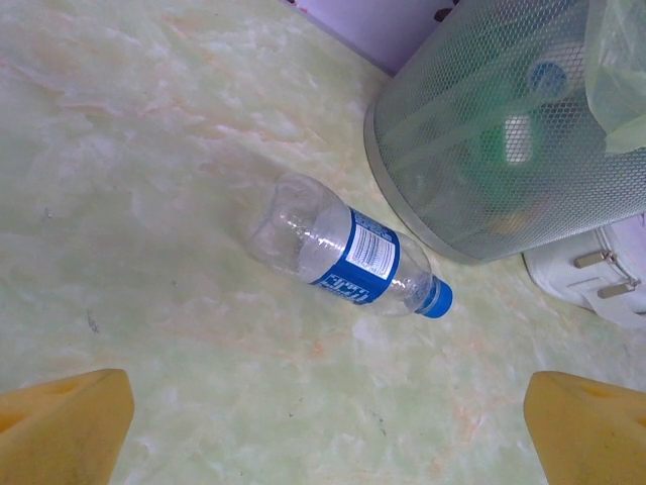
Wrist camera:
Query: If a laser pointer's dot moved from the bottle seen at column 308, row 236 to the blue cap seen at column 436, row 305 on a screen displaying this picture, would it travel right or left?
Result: right
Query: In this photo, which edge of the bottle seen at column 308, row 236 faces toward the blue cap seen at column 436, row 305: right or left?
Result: right
